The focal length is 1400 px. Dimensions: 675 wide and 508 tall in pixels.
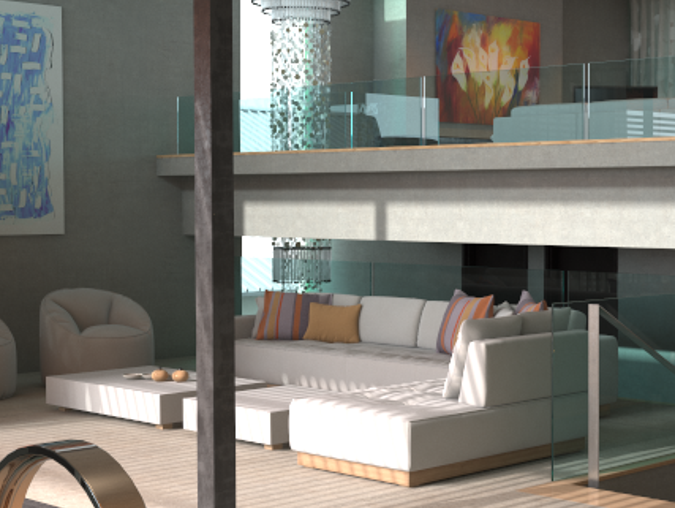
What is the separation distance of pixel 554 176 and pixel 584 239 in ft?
1.81

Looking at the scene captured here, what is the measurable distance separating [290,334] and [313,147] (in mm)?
1807

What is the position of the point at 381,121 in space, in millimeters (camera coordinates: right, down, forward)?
(373, -1107, 11676)

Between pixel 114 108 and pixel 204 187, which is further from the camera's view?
pixel 114 108

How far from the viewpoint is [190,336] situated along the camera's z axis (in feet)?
46.1

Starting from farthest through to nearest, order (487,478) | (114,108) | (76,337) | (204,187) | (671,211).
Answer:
1. (114,108)
2. (76,337)
3. (671,211)
4. (487,478)
5. (204,187)

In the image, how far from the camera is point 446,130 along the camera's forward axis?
36.5ft

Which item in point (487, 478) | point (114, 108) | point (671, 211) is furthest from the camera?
point (114, 108)

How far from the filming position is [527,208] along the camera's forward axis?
34.8ft

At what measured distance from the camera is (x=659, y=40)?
18138 mm

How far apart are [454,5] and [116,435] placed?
7930mm

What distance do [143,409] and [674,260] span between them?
467cm

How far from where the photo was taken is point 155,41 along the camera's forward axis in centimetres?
1370

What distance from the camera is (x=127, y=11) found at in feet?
44.3

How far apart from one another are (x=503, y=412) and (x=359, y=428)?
0.85 metres

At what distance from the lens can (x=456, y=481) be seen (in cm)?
764

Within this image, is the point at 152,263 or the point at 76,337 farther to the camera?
the point at 152,263

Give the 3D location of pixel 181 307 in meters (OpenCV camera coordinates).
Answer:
(-1.51, 0.53, 13.98)

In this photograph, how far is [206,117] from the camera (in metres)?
6.27

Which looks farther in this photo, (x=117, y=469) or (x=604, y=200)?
(x=604, y=200)

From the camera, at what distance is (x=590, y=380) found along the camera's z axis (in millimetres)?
7500

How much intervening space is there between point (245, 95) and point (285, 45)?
165cm

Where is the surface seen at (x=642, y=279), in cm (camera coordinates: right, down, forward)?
(231, 19, 1043)
